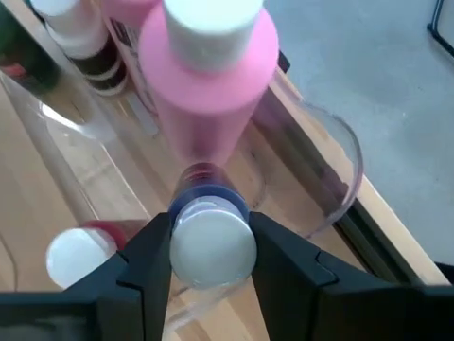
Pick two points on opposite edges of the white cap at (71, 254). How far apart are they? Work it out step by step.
Real span ~ 2.9 cm
Endpoints: (47, 271), (105, 233)
Span in the image = sqrt((105 - 47)**2 + (271 - 233)**2) = 69 px
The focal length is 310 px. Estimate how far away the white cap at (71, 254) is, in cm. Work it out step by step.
Depth = focal length * real span / span in the image = 310 * 2.9 / 69 = 13.0 cm
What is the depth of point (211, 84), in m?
0.101
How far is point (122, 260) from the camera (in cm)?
6.9
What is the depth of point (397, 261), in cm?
20.9
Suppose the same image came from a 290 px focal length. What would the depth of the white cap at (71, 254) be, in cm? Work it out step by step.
Depth = focal length * real span / span in the image = 290 * 2.9 / 69 = 12.2 cm
